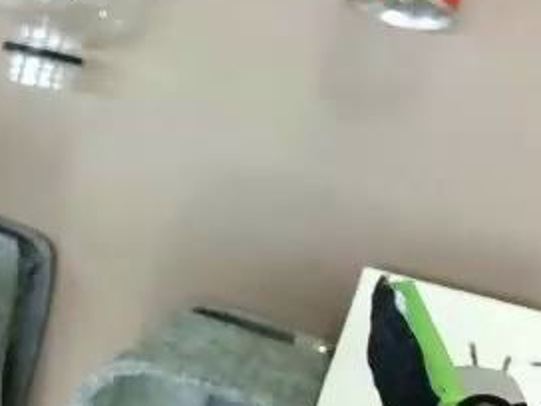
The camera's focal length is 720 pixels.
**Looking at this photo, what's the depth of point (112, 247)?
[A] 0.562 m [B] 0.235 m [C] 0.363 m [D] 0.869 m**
C

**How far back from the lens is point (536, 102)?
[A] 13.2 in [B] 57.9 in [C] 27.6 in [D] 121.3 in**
A

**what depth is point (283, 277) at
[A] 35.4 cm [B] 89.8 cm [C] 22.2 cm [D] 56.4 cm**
A

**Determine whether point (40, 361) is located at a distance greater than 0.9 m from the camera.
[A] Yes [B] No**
B

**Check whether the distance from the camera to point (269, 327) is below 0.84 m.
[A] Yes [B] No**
A

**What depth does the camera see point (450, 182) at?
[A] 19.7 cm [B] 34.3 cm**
B

